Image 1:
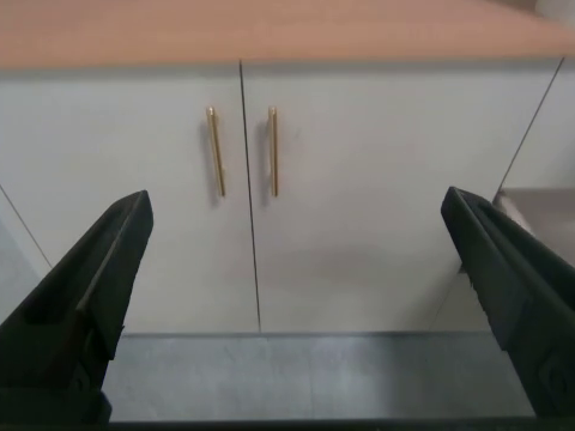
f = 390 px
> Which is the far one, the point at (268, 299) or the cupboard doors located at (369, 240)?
the point at (268, 299)
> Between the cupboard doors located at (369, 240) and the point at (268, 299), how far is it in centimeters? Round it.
27 centimetres
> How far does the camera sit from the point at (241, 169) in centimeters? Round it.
60 centimetres
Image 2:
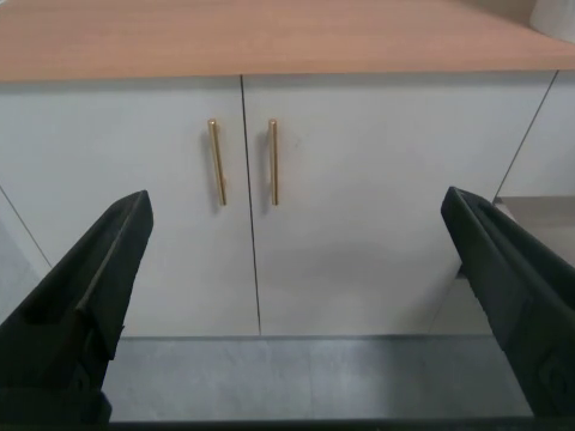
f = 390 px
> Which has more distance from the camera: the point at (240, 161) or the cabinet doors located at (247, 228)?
the cabinet doors located at (247, 228)
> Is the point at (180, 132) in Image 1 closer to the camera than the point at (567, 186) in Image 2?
yes
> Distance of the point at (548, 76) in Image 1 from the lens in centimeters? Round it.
52 centimetres
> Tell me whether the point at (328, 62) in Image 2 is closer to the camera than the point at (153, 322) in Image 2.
yes
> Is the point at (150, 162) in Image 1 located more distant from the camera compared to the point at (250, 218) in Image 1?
no
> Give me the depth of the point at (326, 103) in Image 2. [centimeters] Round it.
53 centimetres
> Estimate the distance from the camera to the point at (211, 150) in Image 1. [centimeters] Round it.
54 centimetres
